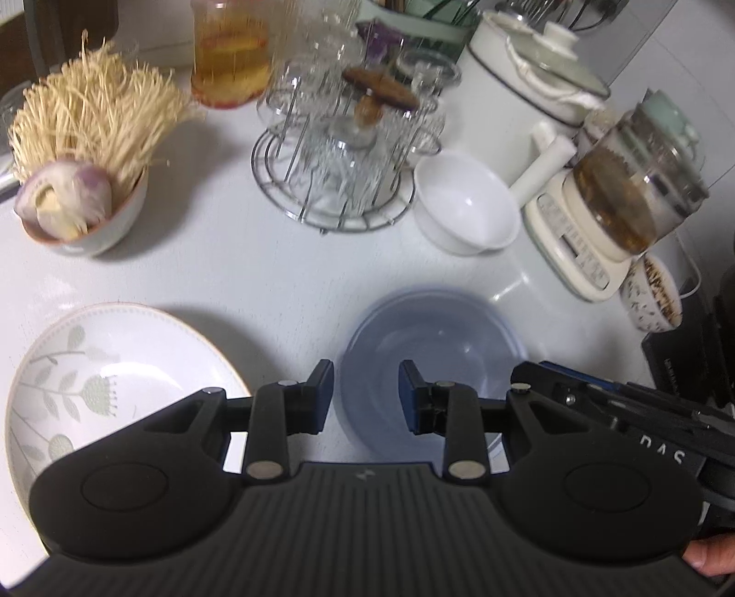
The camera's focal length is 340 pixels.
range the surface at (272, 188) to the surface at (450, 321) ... 205 mm
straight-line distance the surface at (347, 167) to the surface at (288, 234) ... 86 mm
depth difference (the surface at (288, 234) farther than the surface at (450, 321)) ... 74 mm
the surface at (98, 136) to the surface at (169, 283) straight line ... 133 mm
